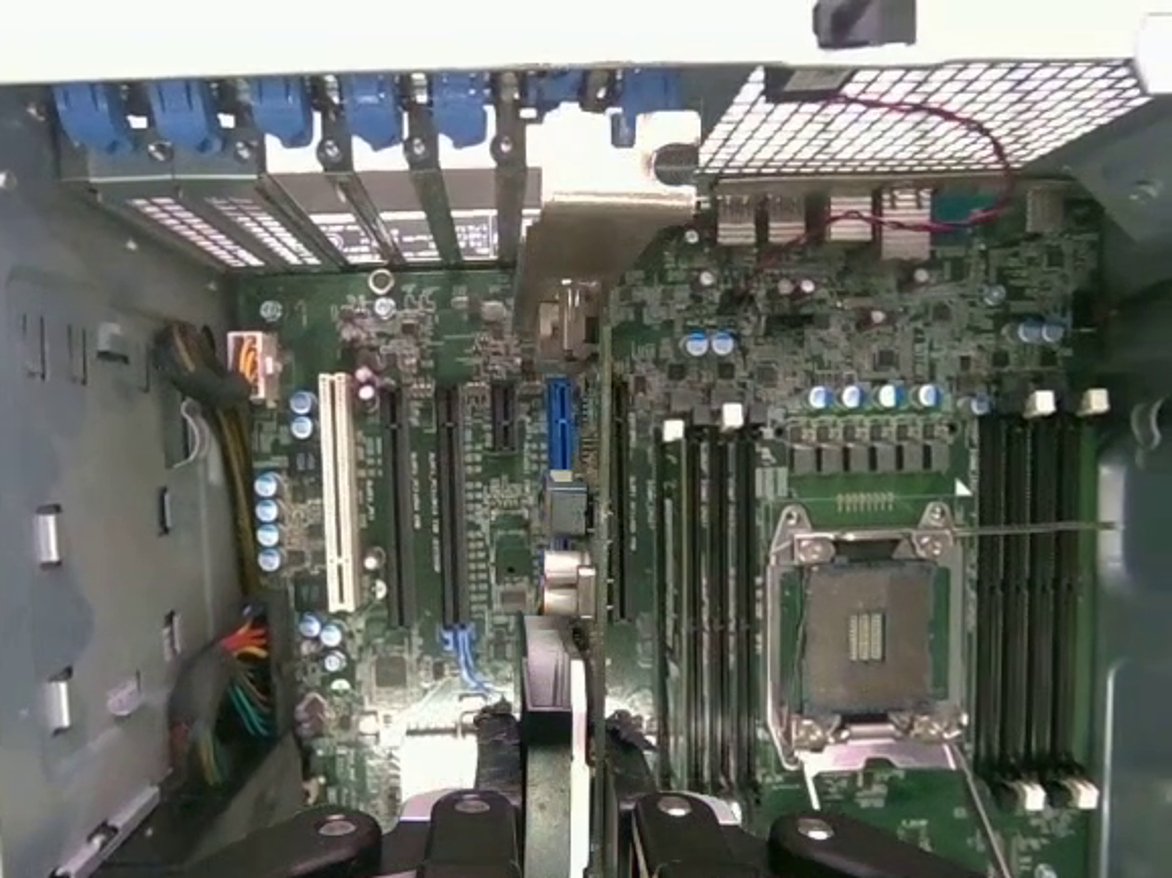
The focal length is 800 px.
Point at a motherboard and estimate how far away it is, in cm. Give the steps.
Pixel: (821, 446)
Edges: (273, 595), (1091, 556)
Apparent span = sqrt((1091 - 273)**2 + (595 - 556)**2) = 819 px
True span ~ 31.1 cm
Depth = focal length * true span / apparent span = 800 * 31.1 / 819 = 30.4 cm
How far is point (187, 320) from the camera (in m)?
0.262
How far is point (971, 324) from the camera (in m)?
0.299
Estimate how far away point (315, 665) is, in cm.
30.3
